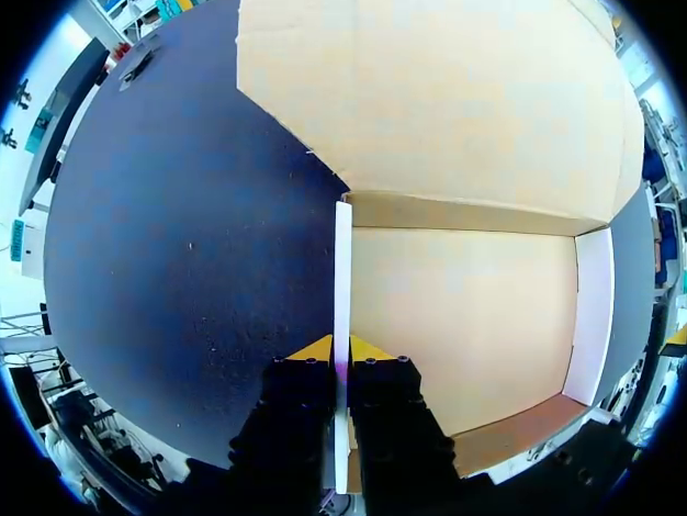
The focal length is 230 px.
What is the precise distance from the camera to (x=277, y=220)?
121 mm

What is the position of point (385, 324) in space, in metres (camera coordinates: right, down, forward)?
(0.021, 0.033, 0.110)

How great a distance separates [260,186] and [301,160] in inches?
1.09

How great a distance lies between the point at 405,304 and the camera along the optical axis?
11.1cm

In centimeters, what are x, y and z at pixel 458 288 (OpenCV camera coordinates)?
(6.1, 1.6, 11.2)

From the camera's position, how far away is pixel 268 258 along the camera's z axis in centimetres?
12.0

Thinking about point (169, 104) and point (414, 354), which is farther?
point (169, 104)

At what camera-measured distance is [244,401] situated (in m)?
0.11

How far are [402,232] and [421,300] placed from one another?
0.04 m

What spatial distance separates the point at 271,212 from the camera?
12.2 centimetres

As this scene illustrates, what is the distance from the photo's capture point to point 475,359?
110mm

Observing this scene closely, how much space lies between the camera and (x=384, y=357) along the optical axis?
0.08 meters

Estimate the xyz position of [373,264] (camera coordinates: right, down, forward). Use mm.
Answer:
(15, 3, 114)

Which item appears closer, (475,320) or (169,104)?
(475,320)

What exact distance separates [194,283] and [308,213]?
8.2 cm

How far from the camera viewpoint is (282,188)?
12.3 centimetres

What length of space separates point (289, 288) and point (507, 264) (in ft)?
0.41

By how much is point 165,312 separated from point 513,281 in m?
0.22

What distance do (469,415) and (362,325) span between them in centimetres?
9.9

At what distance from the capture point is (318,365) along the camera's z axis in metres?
0.08

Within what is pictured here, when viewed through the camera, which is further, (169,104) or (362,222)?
(169,104)
